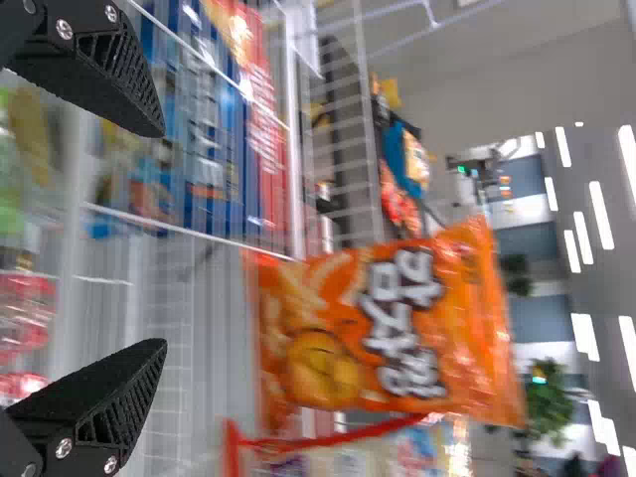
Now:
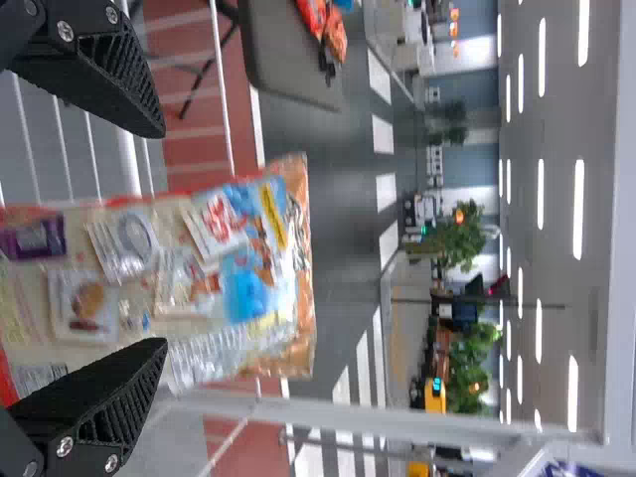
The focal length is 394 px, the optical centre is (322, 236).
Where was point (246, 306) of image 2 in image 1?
out of view
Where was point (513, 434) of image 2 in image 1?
out of view
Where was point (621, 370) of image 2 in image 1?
out of view
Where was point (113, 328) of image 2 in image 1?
out of view
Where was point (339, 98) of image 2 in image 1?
hidden
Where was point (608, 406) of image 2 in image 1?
out of view
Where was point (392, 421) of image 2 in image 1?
out of view
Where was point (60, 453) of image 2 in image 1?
on the gripper
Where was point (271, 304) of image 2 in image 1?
out of view
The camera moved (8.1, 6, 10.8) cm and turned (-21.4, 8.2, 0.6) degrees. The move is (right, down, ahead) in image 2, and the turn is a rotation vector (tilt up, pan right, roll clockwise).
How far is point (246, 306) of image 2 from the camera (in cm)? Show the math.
In image 1: out of view, so can't triangulate
Estimated depth: about 24.0 cm
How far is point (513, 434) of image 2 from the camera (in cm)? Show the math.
In image 1: out of view, so can't triangulate
Estimated depth: about 25.8 cm
